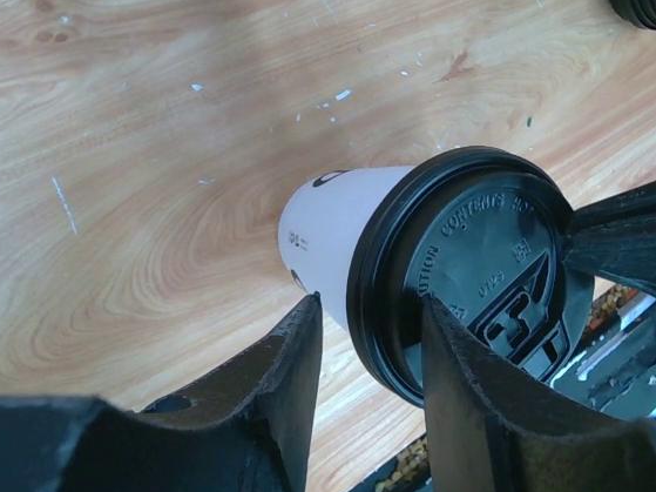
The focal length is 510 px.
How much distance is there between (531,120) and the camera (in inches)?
12.22

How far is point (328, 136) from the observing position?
0.826ft

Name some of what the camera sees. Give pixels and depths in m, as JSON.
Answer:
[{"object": "black embossed lid", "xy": [485, 270], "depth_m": 0.154}, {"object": "whitish cup", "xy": [332, 243], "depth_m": 0.182}]

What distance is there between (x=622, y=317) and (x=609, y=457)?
431mm

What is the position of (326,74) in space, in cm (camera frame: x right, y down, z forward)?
(0.0, -8.3, 24.5)

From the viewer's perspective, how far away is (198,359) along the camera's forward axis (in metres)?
0.244

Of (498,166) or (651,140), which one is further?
(651,140)

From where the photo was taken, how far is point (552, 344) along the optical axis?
0.544 feet

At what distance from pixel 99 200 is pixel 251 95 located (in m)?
0.078

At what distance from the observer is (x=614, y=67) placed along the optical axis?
0.337m

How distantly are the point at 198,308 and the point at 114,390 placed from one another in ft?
0.162

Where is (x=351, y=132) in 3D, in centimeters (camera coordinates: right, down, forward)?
(1.2, -5.8, 25.7)

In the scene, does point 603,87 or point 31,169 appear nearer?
point 31,169

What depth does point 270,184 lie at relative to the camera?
0.798ft

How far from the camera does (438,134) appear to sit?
11.05 inches

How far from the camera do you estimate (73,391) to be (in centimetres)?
22.2

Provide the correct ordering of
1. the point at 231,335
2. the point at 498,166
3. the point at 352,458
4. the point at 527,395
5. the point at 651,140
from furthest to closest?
the point at 651,140, the point at 352,458, the point at 231,335, the point at 498,166, the point at 527,395

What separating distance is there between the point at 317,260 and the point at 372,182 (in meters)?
0.035
